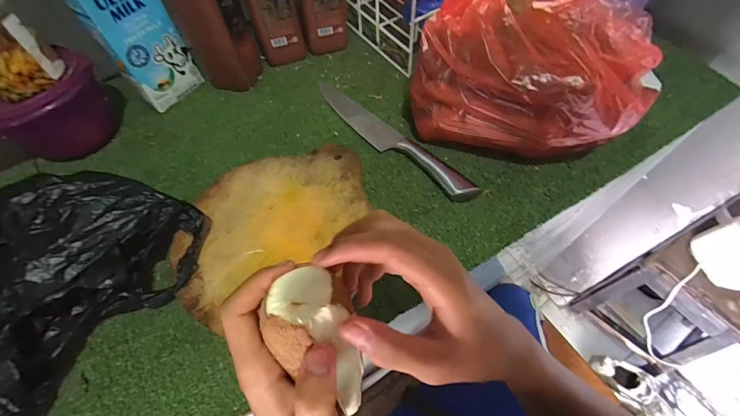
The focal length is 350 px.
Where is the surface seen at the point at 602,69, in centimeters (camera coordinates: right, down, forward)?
(22.1, -13.1, 33.2)

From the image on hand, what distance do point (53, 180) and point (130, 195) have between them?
72mm

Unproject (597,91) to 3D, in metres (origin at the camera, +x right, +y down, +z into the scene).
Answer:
(0.224, -0.115, 0.344)

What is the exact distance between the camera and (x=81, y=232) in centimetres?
32.8

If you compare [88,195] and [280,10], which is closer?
[88,195]

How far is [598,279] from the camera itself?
3.680 ft

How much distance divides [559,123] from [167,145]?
531 millimetres

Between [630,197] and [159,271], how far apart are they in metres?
1.045

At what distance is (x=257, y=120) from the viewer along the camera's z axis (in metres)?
0.546

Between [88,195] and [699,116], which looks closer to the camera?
[88,195]

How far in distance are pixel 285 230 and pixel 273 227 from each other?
0.016 meters

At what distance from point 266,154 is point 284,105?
10.0cm

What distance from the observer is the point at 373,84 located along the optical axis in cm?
58.8

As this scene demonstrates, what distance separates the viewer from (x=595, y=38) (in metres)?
0.328

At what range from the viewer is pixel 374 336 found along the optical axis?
0.182m

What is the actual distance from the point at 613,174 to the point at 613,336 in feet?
3.440

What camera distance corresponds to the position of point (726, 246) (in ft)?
2.883

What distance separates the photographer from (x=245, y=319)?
197 millimetres

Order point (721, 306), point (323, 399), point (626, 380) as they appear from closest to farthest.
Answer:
point (323, 399)
point (721, 306)
point (626, 380)

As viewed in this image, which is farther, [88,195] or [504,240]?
[504,240]

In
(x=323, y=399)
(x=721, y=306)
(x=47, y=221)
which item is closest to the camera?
(x=323, y=399)

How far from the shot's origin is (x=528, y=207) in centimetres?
44.9

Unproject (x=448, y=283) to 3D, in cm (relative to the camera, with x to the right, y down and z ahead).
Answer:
(4.3, 4.2, 19.3)
